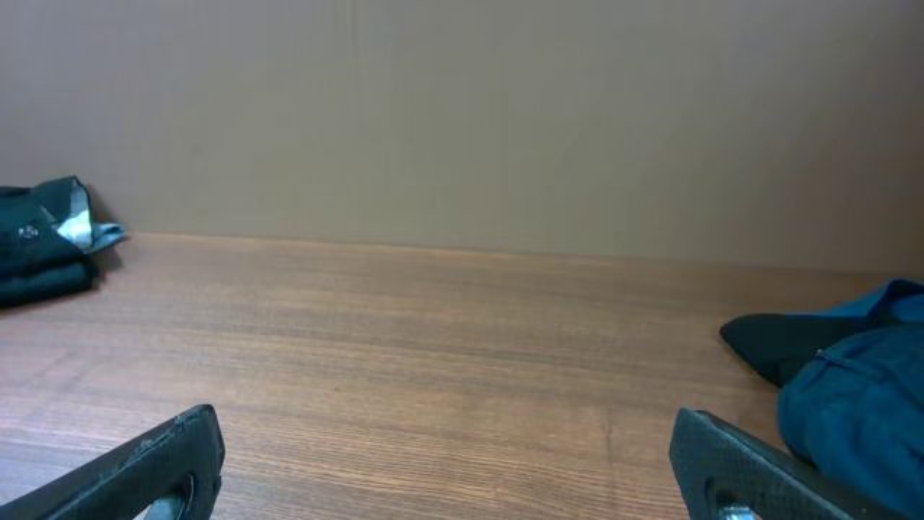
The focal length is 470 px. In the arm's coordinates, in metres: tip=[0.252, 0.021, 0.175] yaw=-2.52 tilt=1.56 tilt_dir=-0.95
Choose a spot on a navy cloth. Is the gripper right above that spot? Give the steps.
Navy cloth: pixel (852, 402)
Going straight down, the gripper lands: below the picture
Offset right in the picture: about 0.252 m
Offset up in the picture: about 0.164 m
Picture right, in the arm's axes = (cos(yaw), sin(yaw)) = (cos(-2.52), sin(-2.52)) = (-0.813, -0.582)
Picture up, in the arm's axes = (-sin(yaw), cos(yaw)) = (0.582, -0.813)
Move = offset right * picture right + offset up * picture up = 0.252 * (-0.813, -0.582) + 0.164 * (0.582, -0.813) = (-0.109, -0.280) m
New position = tip + move = (0.252, 0.021) + (-0.109, -0.280) = (0.143, -0.259) m
Length of the move = sqrt((-0.109)^2 + (-0.280)^2) = 0.300 m
Lined up (within 0.02 m)? 0.300 >= 0.02, so no
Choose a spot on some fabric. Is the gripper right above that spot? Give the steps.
Fabric: pixel (777, 341)
Going straight down, the gripper lands: below the picture
Offset right in the picture: about 0.272 m
Offset up in the picture: about 0.264 m
Picture right, in the arm's axes = (cos(yaw), sin(yaw)) = (cos(-2.52), sin(-2.52)) = (-0.813, -0.582)
Picture up, in the arm's axes = (-sin(yaw), cos(yaw)) = (0.582, -0.813)
Move = offset right * picture right + offset up * picture up = 0.272 * (-0.813, -0.582) + 0.264 * (0.582, -0.813) = (-0.067, -0.373) m
New position = tip + move = (0.252, 0.021) + (-0.067, -0.373) = (0.185, -0.352) m
Length of the move = sqrt((-0.067)^2 + (-0.373)^2) = 0.379 m
Lined up (within 0.02 m)? 0.379 >= 0.02, so no
